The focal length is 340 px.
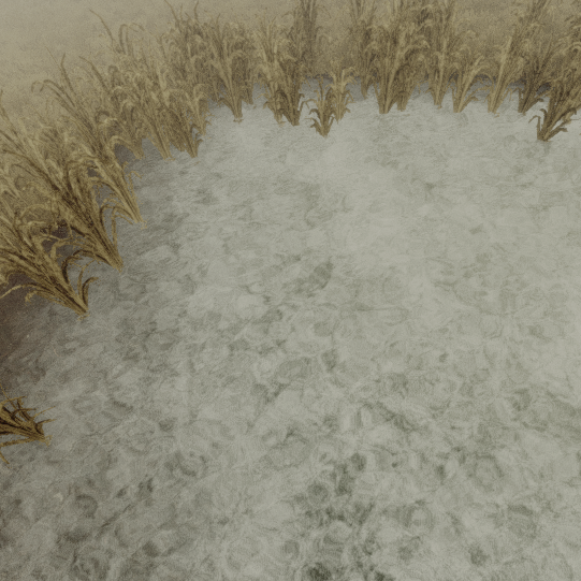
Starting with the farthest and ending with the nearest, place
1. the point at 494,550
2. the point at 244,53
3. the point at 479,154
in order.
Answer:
the point at 244,53 → the point at 479,154 → the point at 494,550

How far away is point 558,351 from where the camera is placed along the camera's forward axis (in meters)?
4.15

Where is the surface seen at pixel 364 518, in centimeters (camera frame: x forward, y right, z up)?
(333, 74, -224)

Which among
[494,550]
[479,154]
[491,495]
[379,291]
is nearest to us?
[494,550]

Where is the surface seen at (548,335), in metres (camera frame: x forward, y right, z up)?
(4.29, 3.38, -0.59)

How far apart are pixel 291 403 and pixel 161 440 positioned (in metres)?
1.51

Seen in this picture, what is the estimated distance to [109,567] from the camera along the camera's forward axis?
3.31m

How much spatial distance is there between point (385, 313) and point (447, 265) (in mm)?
1330

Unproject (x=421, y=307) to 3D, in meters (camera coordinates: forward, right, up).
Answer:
(4.73, 1.85, -0.24)

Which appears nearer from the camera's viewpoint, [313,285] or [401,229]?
[313,285]

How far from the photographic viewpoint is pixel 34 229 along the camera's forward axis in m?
6.00

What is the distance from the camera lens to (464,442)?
3.64 meters

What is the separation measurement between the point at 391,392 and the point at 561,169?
5496mm

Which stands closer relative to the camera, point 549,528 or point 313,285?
point 549,528

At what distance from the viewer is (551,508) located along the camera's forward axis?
126 inches

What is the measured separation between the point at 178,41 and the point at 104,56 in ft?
14.1

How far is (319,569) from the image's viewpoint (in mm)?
3124

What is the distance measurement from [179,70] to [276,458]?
8640 millimetres

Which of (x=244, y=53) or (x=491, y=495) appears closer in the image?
(x=491, y=495)

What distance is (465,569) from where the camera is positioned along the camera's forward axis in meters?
3.01

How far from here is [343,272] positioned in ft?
17.2

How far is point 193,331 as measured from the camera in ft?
15.8

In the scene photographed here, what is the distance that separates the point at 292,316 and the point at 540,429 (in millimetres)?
3213
